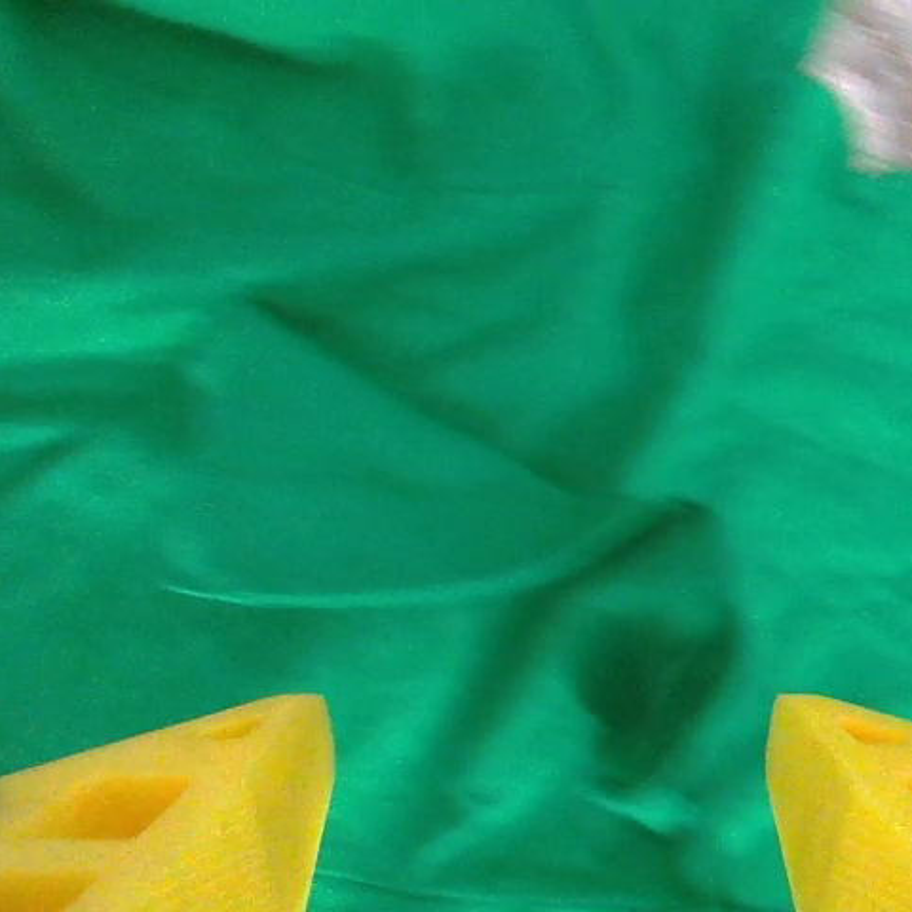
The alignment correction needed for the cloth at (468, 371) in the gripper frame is 0.7 inches to the left and 0.6 inches up.
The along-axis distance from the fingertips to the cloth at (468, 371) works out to 3.6 inches.
